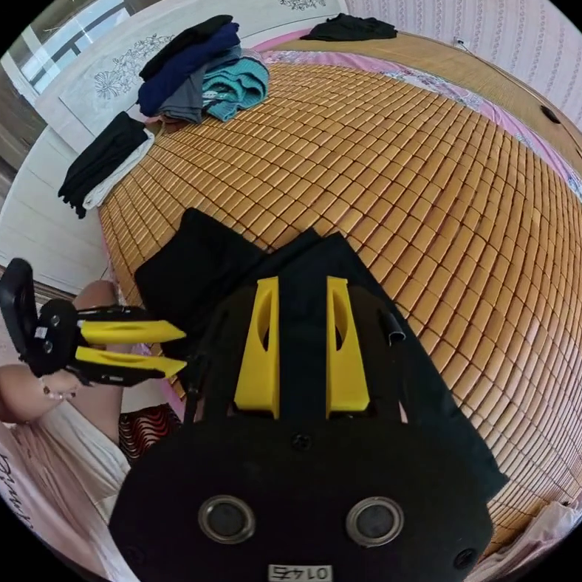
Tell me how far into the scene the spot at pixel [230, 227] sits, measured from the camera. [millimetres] 295 mm
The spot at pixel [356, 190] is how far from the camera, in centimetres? 27.0 cm
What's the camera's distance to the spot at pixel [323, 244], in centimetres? 25.4 cm
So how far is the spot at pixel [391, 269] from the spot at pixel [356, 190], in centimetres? 12.9 cm
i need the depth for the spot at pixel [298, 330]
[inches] 9.2 in
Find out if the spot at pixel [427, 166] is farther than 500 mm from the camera nope
